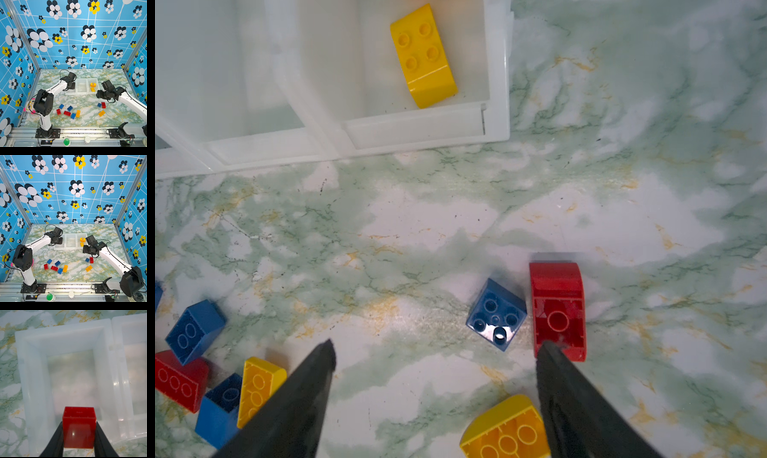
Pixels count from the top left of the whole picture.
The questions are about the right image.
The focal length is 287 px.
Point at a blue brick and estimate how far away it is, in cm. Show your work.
Location: (496, 314)
Opposite edges: (481, 336), (511, 292)
Size in the image = sqrt((511 - 481)^2 + (336 - 292)^2) = 53 px
Actual size ≈ 3.6 cm
Distance = focal length * actual size / size in the image = 287 * 3.6 / 53 = 19.5 cm
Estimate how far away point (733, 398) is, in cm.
18.5
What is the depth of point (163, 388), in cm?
29.0
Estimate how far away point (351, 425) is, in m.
0.261
